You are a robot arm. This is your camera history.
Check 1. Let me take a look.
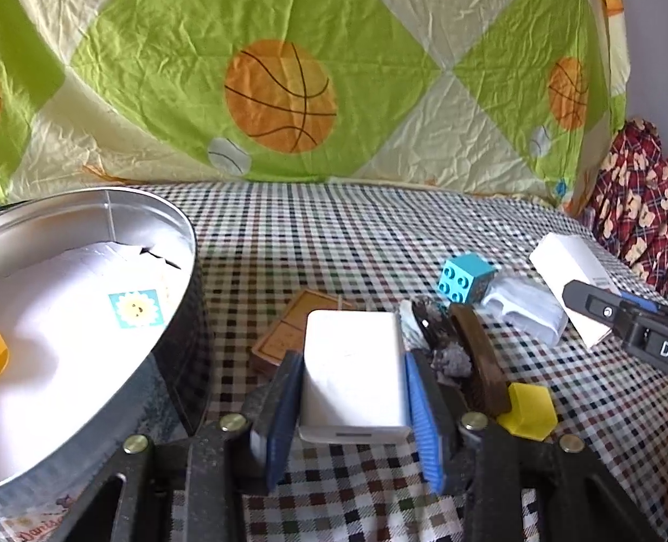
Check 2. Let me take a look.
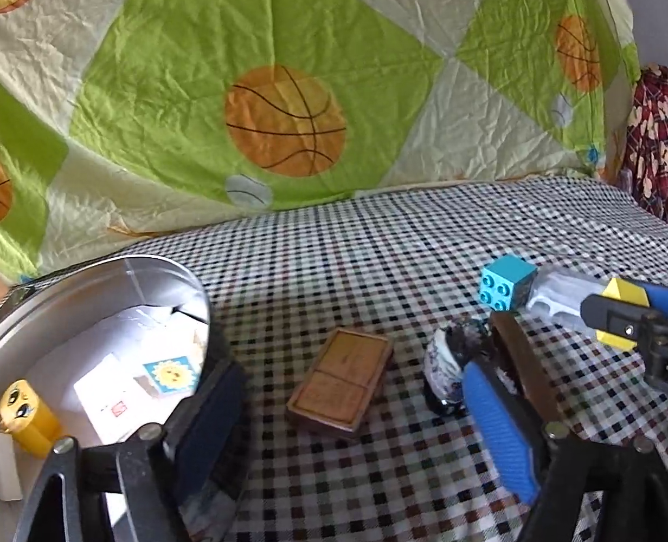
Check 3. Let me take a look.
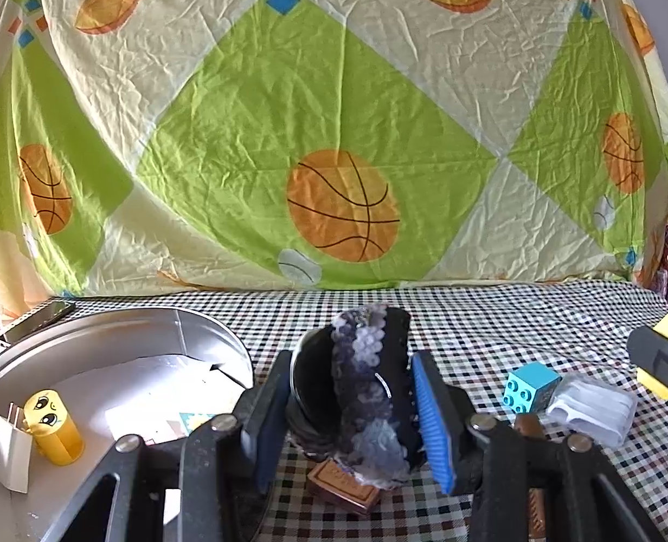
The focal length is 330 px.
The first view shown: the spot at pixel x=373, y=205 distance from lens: 439 mm
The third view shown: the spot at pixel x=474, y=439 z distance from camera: 70 mm
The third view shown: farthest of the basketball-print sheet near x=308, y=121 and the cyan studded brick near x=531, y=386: the basketball-print sheet
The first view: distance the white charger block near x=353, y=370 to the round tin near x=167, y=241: 188 mm
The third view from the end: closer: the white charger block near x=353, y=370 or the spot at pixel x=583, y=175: the white charger block near x=353, y=370
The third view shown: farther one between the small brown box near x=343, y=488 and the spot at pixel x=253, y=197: the spot at pixel x=253, y=197
